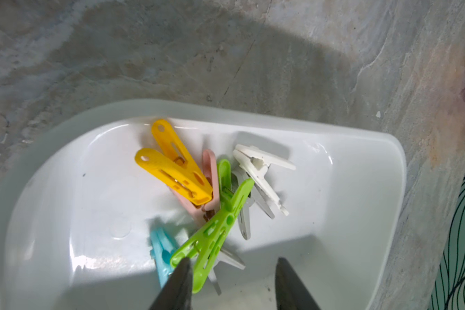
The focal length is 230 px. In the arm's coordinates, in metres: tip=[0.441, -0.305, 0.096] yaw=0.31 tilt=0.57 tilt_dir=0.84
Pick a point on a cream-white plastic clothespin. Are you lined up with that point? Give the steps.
Cream-white plastic clothespin: at (255, 159)
Going straight down, the gripper lands at: (186, 200)
Error right in the image ≈ 0.059 m
Error up in the image ≈ 0.015 m
Image right, in the arm's axes = (cos(yaw), sin(yaw)) = (cos(0.31), sin(0.31)) = (0.952, 0.305)
Image up, in the arm's axes = (-sin(yaw), cos(yaw)) = (-0.305, 0.952)
Move = error right × image right + error up × image up = 0.059 × (0.952, 0.305) + 0.015 × (-0.305, 0.952) = (0.052, 0.032) m
New position = tip + move = (0.441, -0.305) + (0.052, 0.032) = (0.493, -0.273) m
Distance to move = √(0.052² + 0.032²) = 0.061 m
Lined up (within 0.02 m)? 0.061 ≥ 0.02, so no
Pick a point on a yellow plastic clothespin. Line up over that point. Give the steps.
Yellow plastic clothespin: at (173, 167)
Going straight down, the gripper lands at: (186, 200)
Error right in the image ≈ -0.009 m
Error up in the image ≈ 0.025 m
Image right, in the arm's axes = (cos(yaw), sin(yaw)) = (cos(0.31), sin(0.31)) = (0.952, 0.305)
Image up, in the arm's axes = (-sin(yaw), cos(yaw)) = (-0.305, 0.952)
Move = error right × image right + error up × image up = -0.009 × (0.952, 0.305) + 0.025 × (-0.305, 0.952) = (-0.016, 0.021) m
New position = tip + move = (0.441, -0.305) + (-0.016, 0.021) = (0.425, -0.284) m
Distance to move = √((-0.016)² + 0.021²) = 0.026 m
Lined up before moving (within 0.02 m)? 0.026 ≥ 0.02, so no
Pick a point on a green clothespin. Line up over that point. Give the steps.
Green clothespin: at (205, 241)
Going straight down, the gripper lands at: (186, 200)
Error right in the image ≈ 0.010 m
Error up in the image ≈ -0.027 m
Image right, in the arm's axes = (cos(yaw), sin(yaw)) = (cos(0.31), sin(0.31)) = (0.952, 0.305)
Image up, in the arm's axes = (-sin(yaw), cos(yaw)) = (-0.305, 0.952)
Move = error right × image right + error up × image up = 0.010 × (0.952, 0.305) + (-0.027) × (-0.305, 0.952) = (0.018, -0.023) m
New position = tip + move = (0.441, -0.305) + (0.018, -0.023) = (0.459, -0.328) m
Distance to move = √(0.018² + (-0.023)²) = 0.029 m
Lined up before moving (within 0.02 m)? 0.029 ≥ 0.02, so no
